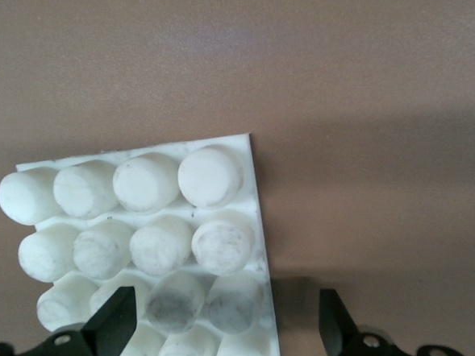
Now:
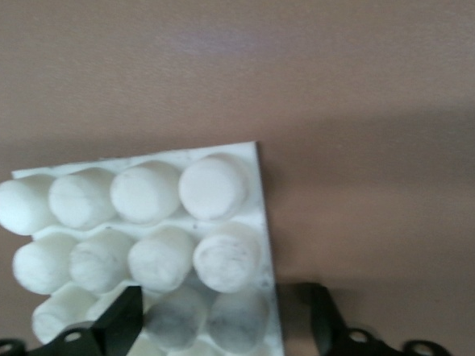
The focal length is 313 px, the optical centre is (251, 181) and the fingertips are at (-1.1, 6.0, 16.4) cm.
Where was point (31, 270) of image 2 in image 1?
[36, 258]
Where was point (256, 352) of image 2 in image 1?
[252, 332]
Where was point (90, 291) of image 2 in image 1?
[93, 278]
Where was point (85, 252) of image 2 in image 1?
[88, 240]
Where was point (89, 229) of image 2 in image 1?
[91, 218]
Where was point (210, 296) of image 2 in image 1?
[207, 281]
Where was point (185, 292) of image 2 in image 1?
[183, 277]
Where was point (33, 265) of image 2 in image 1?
[38, 254]
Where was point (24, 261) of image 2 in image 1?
[29, 250]
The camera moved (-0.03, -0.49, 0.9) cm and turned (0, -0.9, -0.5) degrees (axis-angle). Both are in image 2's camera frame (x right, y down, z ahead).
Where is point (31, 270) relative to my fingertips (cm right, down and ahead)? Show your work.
Same point in image 1: (36, 258)
Lens distortion: small
With the camera's turn undone = (36, 258) rotated by (0, 0.9, 0.5) degrees = (43, 255)
Parallax in y = 255 - 270 = -15 px
Pixels from centre = 255 - 181 = 74 px
Depth = (focal length × move down - pixels from centre × move ahead) / parallax = (313 × (-0.49) - 74 × 0.9) / (-15) = (-153.37 - 66.6) / (-15) = -219.97 / (-15) = 14.7 cm
Right of the camera ≈ -10.5 cm
Down from the camera ≈ 4.2 cm
Offset = (right, down, depth) - fingertips = (-10.5, 4.2, 14.7) - (-1.1, 6.0, 16.4) = (-9.4, -1.8, -1.7) cm
Would the fingertips close on that exact spot? no
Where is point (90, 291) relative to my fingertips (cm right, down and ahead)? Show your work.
Same point in image 1: (93, 278)
Lens distortion: small
With the camera's turn undone = (93, 278) rotated by (0, 0.9, 0.5) degrees = (98, 276)
Parallax in y = 276 - 291 = -15 px
Pixels from centre = 276 - 181 = 95 px
Depth = (focal length × move down - pixels from centre × move ahead) / parallax = (313 × (-0.49) - 95 × 0.9) / (-15) = (-153.37 - 85.5) / (-15) = -238.87 / (-15) = 15.9 cm
Right of the camera = (x - centre x) × depth / focal length = (90 - 251) × 15.9 / 313 = -8.2 cm
Down from the camera = (y - centre y) × depth / focal length = (291 - 181) × 15.9 / 313 = 5.6 cm
Offset = (right, down, depth) - fingertips = (-8.2, 5.6, 15.9) - (-1.1, 6.0, 16.4) = (-7.1, -0.4, -0.5) cm
Would the fingertips close on that exact spot? no
